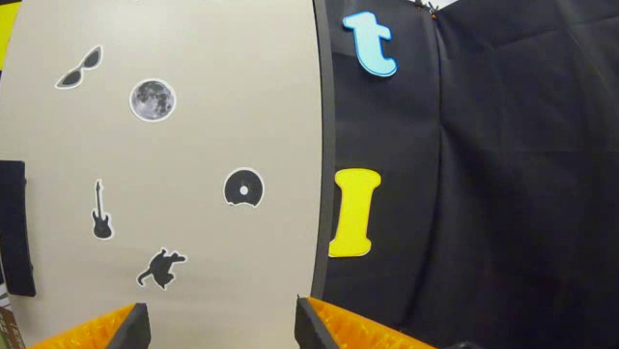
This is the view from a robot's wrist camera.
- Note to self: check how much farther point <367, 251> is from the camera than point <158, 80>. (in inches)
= 27.0
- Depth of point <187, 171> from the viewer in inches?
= 11.6
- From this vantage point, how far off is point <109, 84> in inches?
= 9.8
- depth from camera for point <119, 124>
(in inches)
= 10.1
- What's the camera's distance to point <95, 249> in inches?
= 9.7
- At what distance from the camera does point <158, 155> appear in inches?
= 11.0
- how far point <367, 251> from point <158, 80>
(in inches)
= 33.6
